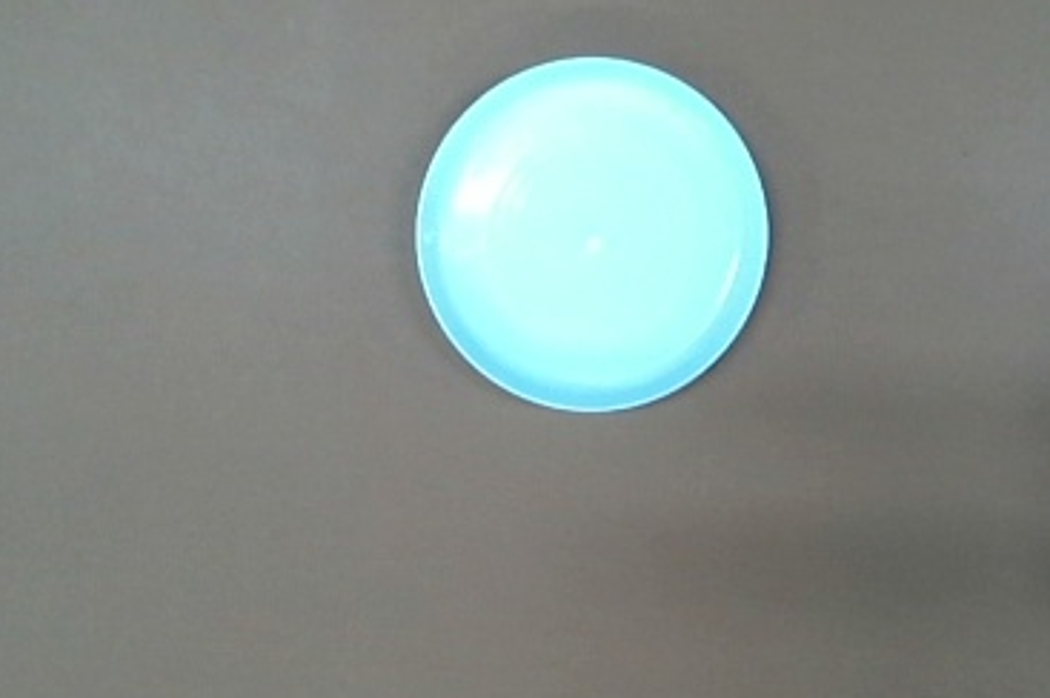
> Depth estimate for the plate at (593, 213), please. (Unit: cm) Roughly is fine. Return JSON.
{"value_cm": 59}
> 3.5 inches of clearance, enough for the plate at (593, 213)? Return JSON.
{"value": false}
